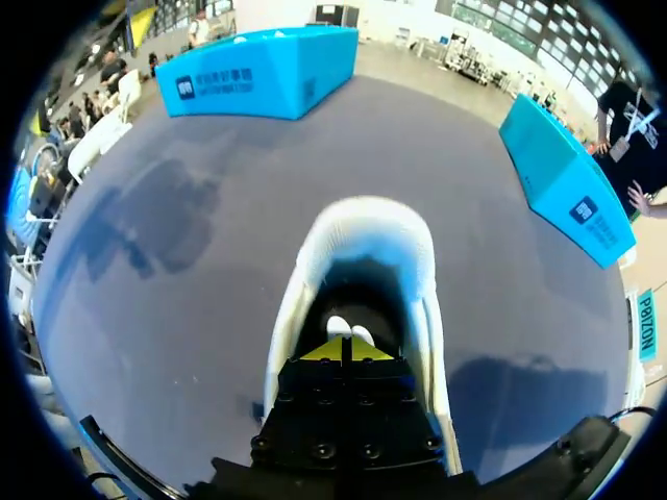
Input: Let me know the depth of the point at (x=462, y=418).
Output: Its depth is about 13.4 centimetres.
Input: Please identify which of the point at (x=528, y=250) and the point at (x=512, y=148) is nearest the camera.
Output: The point at (x=528, y=250) is nearer the lens.
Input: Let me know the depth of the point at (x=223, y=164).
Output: 23.2 centimetres.
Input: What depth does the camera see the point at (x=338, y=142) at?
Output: Looks like 26.8 centimetres.
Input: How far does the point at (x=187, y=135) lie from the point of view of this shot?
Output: Roughly 26.2 centimetres from the viewpoint.
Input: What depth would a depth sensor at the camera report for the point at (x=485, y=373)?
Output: Estimated at 15.4 centimetres.
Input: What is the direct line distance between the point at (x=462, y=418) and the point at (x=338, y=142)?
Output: Close to 34.4 centimetres.
